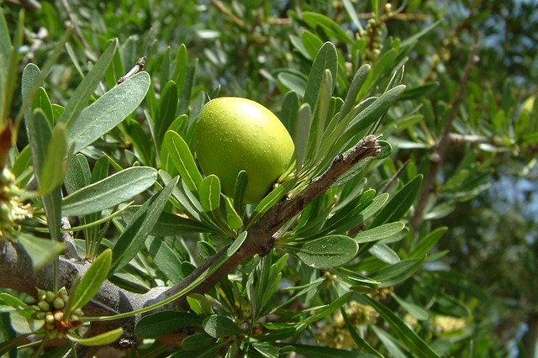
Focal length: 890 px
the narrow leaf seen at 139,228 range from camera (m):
0.252
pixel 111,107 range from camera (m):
0.254
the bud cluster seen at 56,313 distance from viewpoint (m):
0.250
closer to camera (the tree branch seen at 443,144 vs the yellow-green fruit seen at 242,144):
yellow-green fruit
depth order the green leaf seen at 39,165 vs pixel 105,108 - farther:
pixel 105,108
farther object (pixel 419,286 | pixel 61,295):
pixel 419,286
